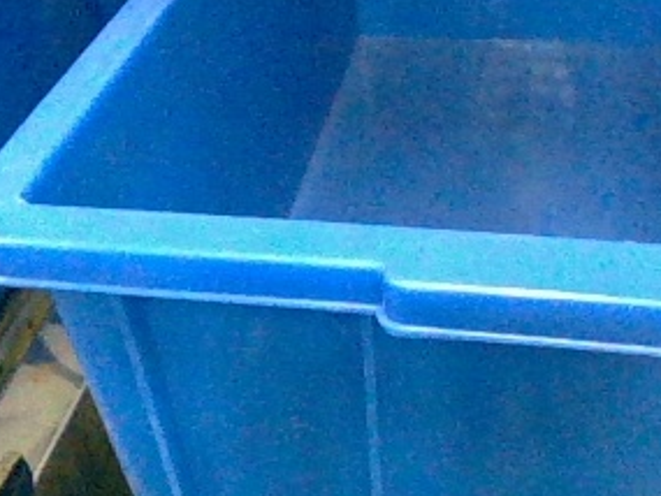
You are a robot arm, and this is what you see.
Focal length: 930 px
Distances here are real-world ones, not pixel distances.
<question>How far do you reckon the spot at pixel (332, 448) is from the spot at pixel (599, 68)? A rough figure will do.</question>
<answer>It comes to 45 cm.</answer>
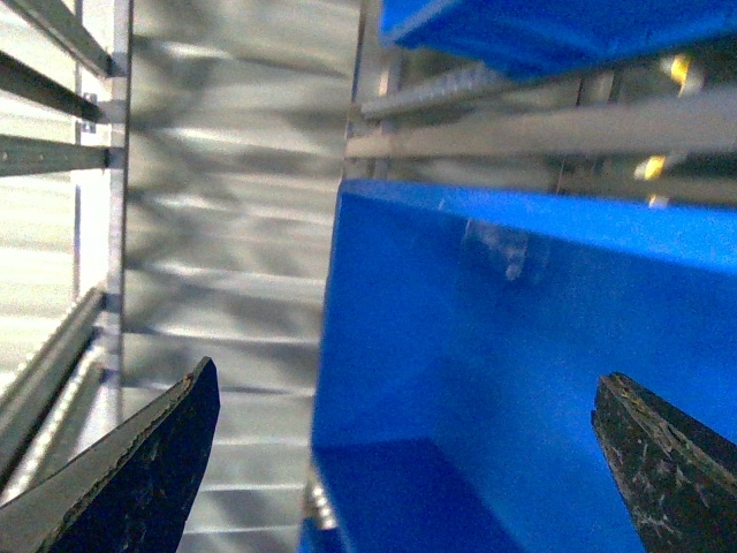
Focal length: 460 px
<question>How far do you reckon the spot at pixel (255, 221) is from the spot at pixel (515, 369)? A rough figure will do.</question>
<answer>It comes to 66 cm.</answer>
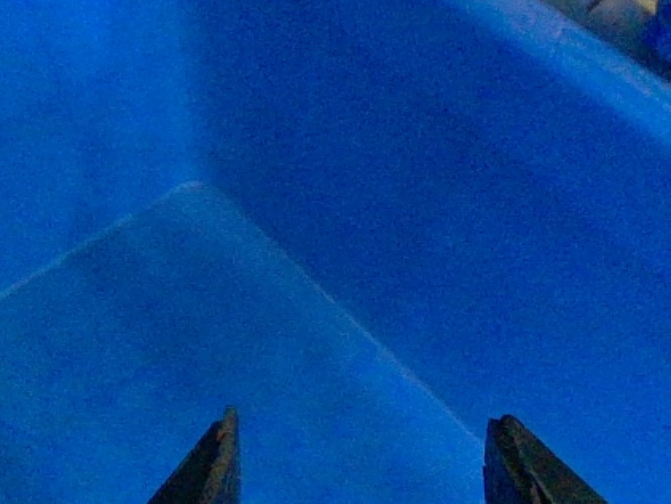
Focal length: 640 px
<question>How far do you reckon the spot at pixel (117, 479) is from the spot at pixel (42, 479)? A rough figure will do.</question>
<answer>It comes to 3 cm.</answer>
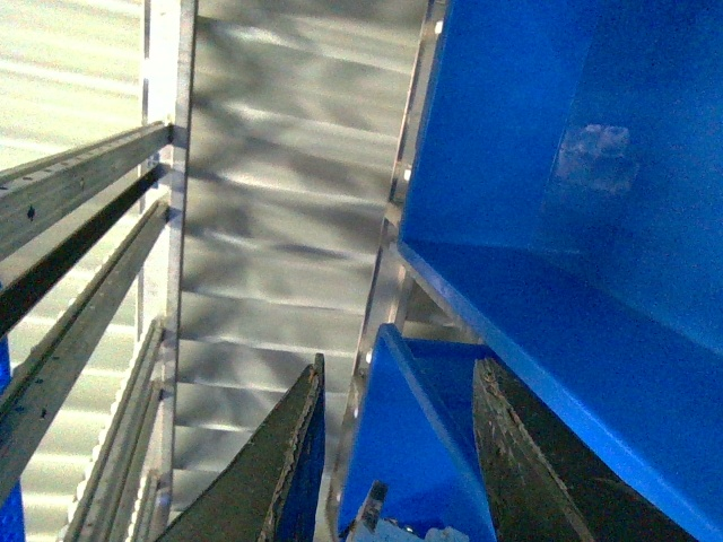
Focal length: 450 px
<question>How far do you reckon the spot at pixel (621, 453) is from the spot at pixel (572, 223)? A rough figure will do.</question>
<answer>It comes to 32 cm.</answer>
